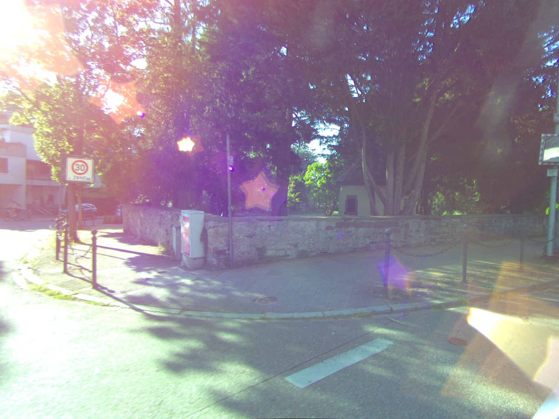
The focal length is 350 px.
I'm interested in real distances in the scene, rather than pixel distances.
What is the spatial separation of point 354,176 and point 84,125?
9.93m

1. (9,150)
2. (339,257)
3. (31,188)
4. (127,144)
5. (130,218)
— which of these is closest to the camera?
(339,257)

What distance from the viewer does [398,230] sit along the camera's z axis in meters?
10.1

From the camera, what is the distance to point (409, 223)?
33.6ft

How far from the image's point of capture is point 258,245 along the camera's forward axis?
7.99 metres

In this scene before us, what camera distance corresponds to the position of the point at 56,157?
43.6 ft

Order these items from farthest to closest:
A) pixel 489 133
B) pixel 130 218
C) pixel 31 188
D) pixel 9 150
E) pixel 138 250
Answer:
1. pixel 31 188
2. pixel 9 150
3. pixel 130 218
4. pixel 489 133
5. pixel 138 250

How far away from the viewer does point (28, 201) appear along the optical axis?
42361mm

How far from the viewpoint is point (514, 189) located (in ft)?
58.1

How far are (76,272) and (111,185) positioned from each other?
693cm

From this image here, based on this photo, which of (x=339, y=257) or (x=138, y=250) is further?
(x=138, y=250)

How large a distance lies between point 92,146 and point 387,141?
12.5 metres

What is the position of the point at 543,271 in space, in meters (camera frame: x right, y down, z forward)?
(5.58, 1.26, 7.08)

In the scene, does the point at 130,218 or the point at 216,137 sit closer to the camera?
the point at 216,137

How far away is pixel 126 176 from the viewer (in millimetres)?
13739

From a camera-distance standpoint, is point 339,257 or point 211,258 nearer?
point 211,258

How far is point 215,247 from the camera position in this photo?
24.7 ft

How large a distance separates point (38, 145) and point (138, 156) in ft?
11.7

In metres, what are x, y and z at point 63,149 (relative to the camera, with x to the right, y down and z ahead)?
(-7.88, -2.11, 13.07)

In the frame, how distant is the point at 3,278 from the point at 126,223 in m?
11.1

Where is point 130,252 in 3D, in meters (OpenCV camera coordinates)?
(-4.32, 1.22, 10.33)

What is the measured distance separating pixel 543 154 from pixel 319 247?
231 inches

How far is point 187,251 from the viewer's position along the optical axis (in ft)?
26.1
